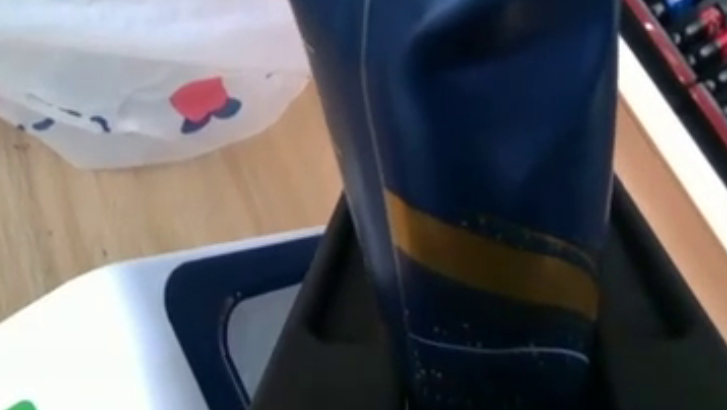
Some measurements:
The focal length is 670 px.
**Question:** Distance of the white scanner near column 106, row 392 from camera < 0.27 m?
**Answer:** Yep

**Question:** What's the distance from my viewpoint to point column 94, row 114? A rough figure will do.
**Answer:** About 19 cm.

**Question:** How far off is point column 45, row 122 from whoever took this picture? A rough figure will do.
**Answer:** Maybe 20 cm.

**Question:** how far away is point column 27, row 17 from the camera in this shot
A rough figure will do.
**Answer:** I'd say 15 cm.

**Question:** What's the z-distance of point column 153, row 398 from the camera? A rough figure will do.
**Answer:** It's about 12 cm away.

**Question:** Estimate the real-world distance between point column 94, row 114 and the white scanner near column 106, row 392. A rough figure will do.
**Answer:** That's roughly 9 cm.

